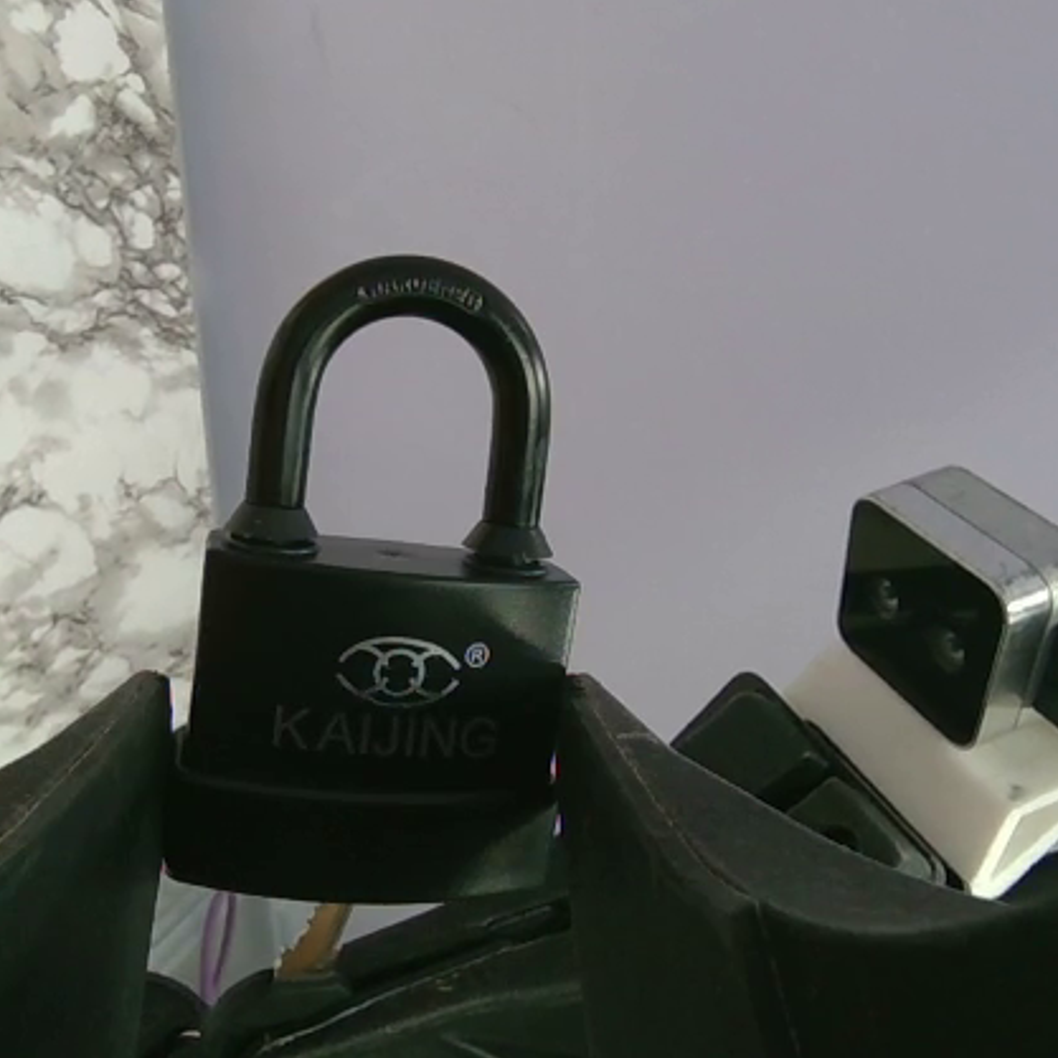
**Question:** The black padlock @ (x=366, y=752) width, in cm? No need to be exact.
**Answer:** Somewhere near 5 centimeters.

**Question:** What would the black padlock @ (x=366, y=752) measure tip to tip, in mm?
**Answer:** 86 millimeters end to end.

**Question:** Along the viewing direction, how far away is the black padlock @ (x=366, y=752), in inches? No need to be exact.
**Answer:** It's roughly 5 inches from the lens.

